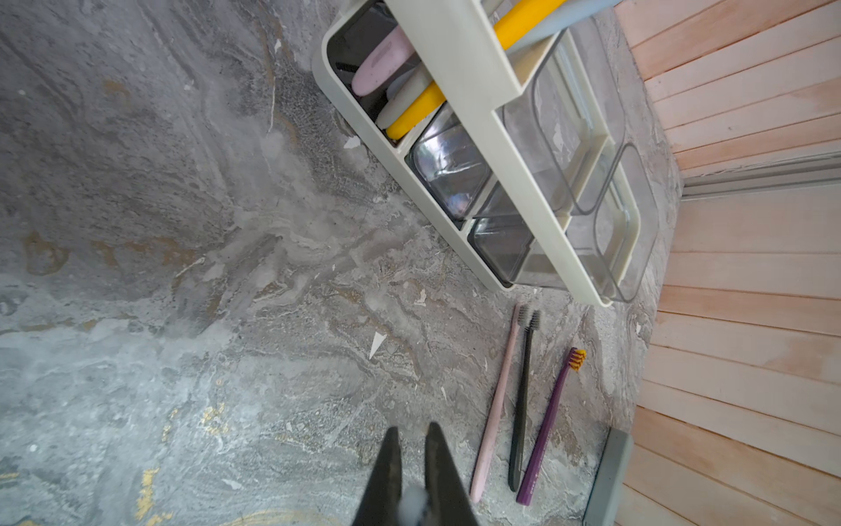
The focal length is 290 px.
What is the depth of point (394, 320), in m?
0.222
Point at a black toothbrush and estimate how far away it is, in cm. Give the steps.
Location: (518, 437)
Edge pixels: (512, 490), (533, 313)
Span in pixels = √((533 − 512)² + (490 − 313)²) = 178 px
True span ≈ 17.6 cm
Distance from the camera = focal length × true span ÷ span in pixels = 290 × 17.6 ÷ 178 = 28.7 cm
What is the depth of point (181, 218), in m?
0.148
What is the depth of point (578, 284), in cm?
18.7
